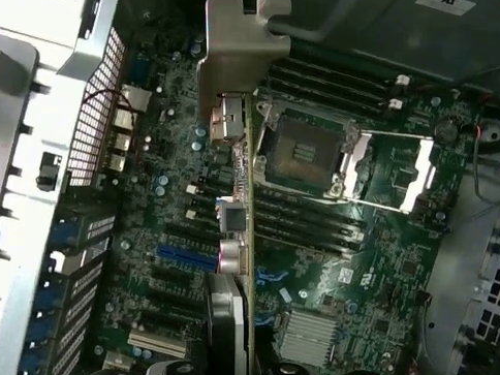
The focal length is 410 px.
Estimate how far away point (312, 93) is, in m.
0.348
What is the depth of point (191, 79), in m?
0.350
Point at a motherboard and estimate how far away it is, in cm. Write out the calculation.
Location: (358, 155)
Endpoints: (106, 191), (438, 245)
Span in the image = √((438 − 106)² + (245 − 191)²) = 336 px
Actual span ≈ 29.6 cm
Distance = focal length × actual span / span in the image = 410 × 29.6 / 336 = 36.1 cm
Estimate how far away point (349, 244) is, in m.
0.354
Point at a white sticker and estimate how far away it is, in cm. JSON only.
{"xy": [435, 0], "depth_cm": 24.0}
